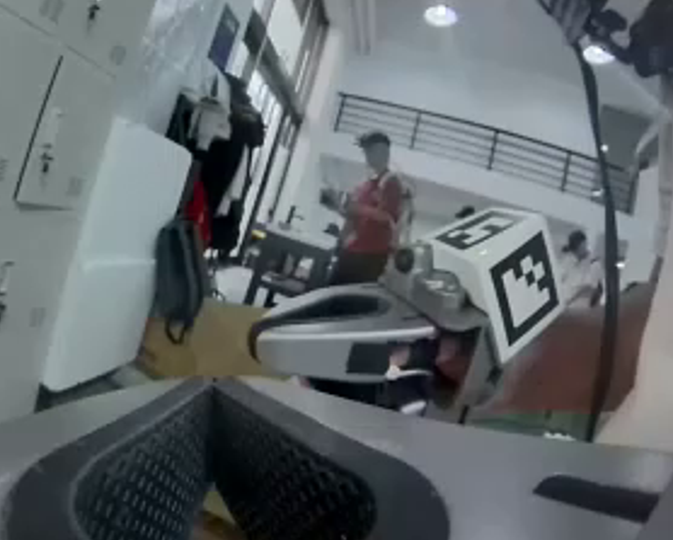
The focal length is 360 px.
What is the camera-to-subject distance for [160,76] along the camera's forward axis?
1.123 m

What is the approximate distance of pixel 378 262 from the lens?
266.7 cm

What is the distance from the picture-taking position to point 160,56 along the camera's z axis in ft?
3.547

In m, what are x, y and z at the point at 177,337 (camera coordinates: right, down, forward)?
(-0.656, 0.312, 1.484)

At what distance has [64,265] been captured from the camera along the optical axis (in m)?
0.979

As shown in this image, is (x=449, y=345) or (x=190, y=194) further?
(x=190, y=194)

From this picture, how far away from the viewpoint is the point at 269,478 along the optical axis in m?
0.089

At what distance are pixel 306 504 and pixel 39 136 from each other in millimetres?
1047

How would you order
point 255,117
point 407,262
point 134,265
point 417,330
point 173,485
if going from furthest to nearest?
point 255,117, point 134,265, point 407,262, point 417,330, point 173,485

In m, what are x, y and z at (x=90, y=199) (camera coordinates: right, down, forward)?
(-0.788, -0.212, 0.994)

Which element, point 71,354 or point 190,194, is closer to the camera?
point 71,354

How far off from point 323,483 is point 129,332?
5.438ft

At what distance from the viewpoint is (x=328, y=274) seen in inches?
94.69

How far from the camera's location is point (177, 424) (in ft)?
0.283

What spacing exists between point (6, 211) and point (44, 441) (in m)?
1.006

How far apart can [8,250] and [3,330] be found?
27.4 centimetres

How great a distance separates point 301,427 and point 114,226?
51.95 inches

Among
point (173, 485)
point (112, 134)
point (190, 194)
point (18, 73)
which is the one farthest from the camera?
point (190, 194)

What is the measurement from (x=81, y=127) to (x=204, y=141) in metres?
1.182

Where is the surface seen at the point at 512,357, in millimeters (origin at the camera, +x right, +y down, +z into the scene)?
(107, 53, 232)

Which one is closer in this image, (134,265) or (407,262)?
(407,262)

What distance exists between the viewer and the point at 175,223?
1482 mm

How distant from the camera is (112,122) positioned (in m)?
0.962
